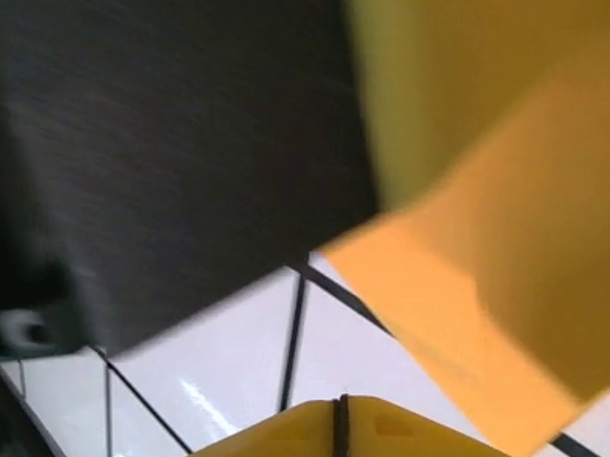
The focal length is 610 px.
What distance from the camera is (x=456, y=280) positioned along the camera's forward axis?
0.383 feet

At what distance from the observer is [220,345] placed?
186 millimetres

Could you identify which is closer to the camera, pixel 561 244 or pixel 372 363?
pixel 561 244

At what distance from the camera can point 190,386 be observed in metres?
0.21

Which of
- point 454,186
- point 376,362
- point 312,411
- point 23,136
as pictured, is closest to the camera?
point 23,136

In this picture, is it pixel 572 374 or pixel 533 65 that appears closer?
pixel 533 65

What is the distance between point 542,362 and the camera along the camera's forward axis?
0.353ft

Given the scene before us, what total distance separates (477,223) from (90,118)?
7.8 centimetres

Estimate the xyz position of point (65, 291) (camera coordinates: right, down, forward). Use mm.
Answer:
(-26, 7, 68)

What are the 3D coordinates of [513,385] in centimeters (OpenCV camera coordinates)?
(3.9, 2.9, 11.3)

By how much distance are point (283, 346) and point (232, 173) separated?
0.12 metres

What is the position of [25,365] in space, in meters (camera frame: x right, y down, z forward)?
(-0.154, 0.075, 0.343)

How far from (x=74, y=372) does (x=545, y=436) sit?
232 mm

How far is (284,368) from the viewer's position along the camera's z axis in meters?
0.17

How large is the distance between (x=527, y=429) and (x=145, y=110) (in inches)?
3.79

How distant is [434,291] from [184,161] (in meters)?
0.08

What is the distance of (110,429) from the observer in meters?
0.27

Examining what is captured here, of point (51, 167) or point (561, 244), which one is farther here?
point (561, 244)

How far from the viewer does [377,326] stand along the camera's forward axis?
0.445 ft

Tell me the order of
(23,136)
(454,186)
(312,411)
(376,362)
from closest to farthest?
(23,136) < (312,411) < (454,186) < (376,362)

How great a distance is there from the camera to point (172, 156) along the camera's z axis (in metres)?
0.05

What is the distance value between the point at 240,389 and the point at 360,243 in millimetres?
76

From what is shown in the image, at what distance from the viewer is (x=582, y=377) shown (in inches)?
4.04
